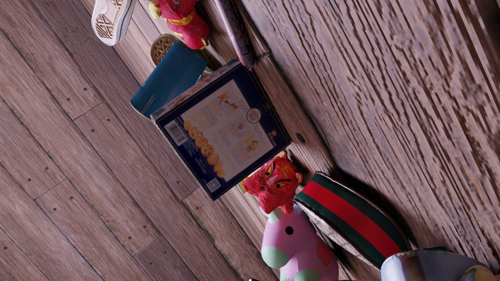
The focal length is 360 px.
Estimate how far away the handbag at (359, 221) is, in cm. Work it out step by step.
Edge pixels: (312, 175), (411, 249)
Actual size ≈ 15.5 cm
Apparent size = √((411 − 312)² + (249 − 175)²) = 124 px
Depth = focal length × actual size / apparent size = 360 × 15.5 / 124 = 45.0 cm
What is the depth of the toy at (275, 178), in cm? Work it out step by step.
Edge pixels: (259, 205), (302, 173)
Actual size ≈ 8.9 cm
Apparent size = √((302 − 259)² + (205 − 173)²) = 54 px
Depth = focal length × actual size / apparent size = 360 × 8.9 / 54 = 59.3 cm
